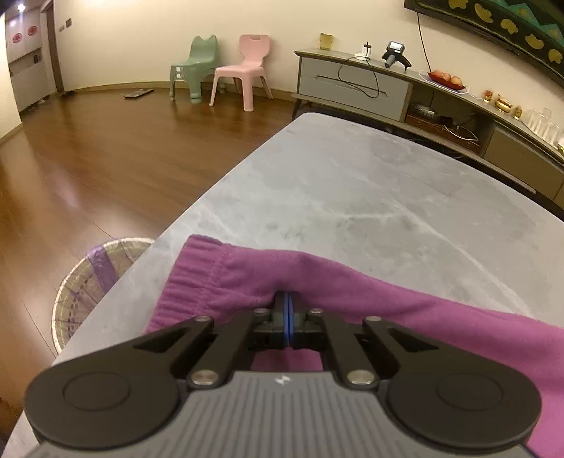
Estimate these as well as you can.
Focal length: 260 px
Of the point at [75, 131] and the point at [403, 113], the one in front from the camera's view is the point at [403, 113].
The distance between the lens and the point at [470, 262] is 8.6 in.
Between the point at [417, 260] and the point at [470, 262], the distance is 2.6 in.
By my estimate, the point at [417, 260] is 8.6 in from the camera.
The photo places the point at [112, 187] at a depth of 39.9 in.
From the viewpoint of this photo, the point at [194, 154] is 47.2 in away.
The range from the camera to the point at [326, 67] is 46.8 in.
Measured point to point, the point at [194, 154] and the point at [403, 113] are 43.8 in apart.
